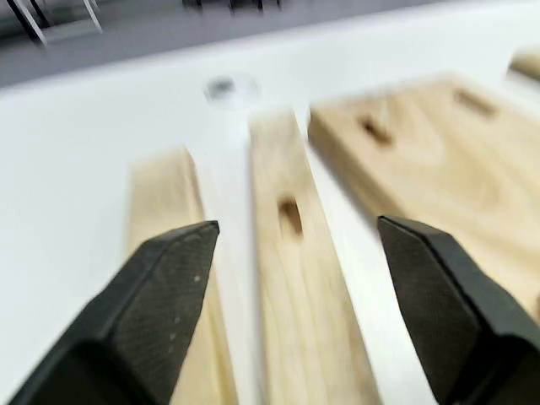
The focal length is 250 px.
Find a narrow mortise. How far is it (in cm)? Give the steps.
Position in the image: (466, 99)
Edges: (455, 94), (493, 113)
Apparent span = √((493 − 455)² + (113 − 94)²) = 42 px
Actual span ≈ 3.6 cm
Distance from the camera = focal length × actual span / apparent span = 250 × 3.6 / 42 = 21.4 cm
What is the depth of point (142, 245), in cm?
6.5
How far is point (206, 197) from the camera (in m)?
0.20
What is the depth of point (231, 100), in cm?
29.9
